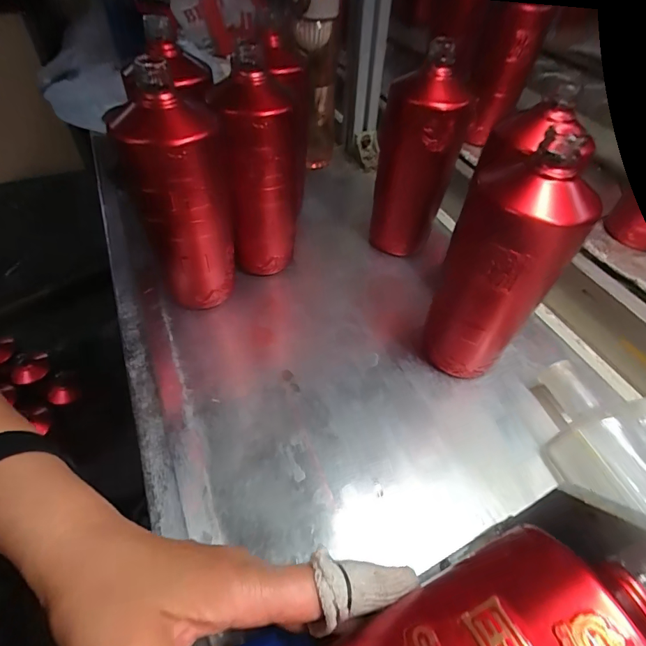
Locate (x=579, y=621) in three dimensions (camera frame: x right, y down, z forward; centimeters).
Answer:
(9.3, 10.8, 14.4)

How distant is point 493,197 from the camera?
0.944ft

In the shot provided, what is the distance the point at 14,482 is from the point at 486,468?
317 mm

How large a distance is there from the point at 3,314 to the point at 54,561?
143.2 centimetres

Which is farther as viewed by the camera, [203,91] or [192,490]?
[203,91]

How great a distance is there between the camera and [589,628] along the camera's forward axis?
14.3 centimetres

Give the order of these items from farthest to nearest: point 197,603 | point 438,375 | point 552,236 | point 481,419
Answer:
point 438,375
point 481,419
point 552,236
point 197,603

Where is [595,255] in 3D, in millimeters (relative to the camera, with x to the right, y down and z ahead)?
(321, -79, 468)

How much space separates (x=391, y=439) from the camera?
1.113ft

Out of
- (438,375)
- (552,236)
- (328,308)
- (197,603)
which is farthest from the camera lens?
(328,308)

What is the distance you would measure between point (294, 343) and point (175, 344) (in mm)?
115

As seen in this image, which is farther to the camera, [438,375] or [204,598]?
[438,375]

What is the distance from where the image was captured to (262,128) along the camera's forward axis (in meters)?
0.331

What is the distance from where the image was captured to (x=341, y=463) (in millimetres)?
321

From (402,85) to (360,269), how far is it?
0.649 feet

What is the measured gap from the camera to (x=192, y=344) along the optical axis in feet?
1.263

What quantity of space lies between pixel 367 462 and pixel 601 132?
772 millimetres

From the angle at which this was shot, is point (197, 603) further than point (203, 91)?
No

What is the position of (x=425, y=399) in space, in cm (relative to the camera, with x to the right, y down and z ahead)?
(9.5, 7.1, 37.1)

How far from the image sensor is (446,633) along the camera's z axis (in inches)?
6.07

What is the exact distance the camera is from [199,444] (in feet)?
1.061

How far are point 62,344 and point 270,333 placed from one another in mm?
1251

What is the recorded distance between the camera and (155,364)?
0.363m
